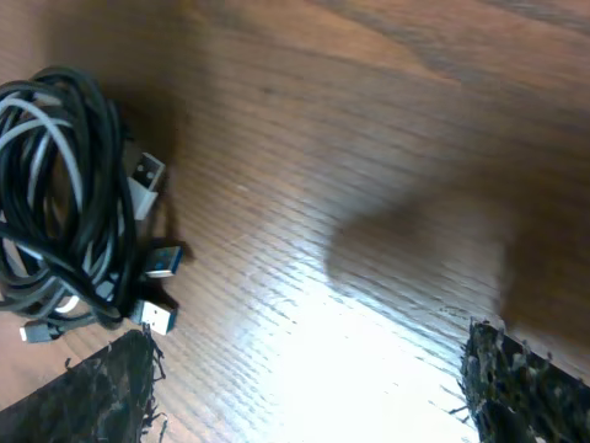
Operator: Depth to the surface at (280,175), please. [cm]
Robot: 13.7 cm
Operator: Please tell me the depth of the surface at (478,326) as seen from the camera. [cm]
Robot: 9.2 cm
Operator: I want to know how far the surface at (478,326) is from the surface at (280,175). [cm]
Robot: 7.7 cm
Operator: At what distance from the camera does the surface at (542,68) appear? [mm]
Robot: 98 mm
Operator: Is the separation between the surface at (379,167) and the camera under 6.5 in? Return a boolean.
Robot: true
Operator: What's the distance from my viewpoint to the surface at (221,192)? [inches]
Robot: 5.9 in
